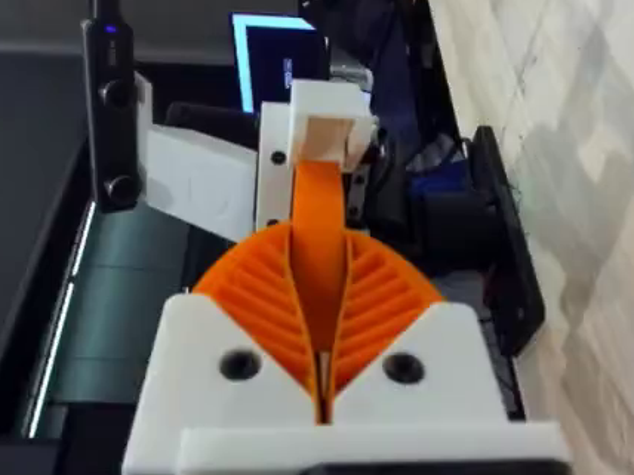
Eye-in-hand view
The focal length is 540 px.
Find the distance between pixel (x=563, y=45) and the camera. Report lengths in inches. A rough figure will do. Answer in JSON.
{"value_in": 14}
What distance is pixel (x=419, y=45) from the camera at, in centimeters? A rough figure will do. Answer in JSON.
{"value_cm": 88}
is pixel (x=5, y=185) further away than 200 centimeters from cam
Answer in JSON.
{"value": true}
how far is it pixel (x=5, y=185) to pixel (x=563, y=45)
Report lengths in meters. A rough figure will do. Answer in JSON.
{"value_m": 3.68}
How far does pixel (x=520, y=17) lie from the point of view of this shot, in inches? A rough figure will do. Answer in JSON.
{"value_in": 17}
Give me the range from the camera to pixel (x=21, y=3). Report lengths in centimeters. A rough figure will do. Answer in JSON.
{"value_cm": 333}
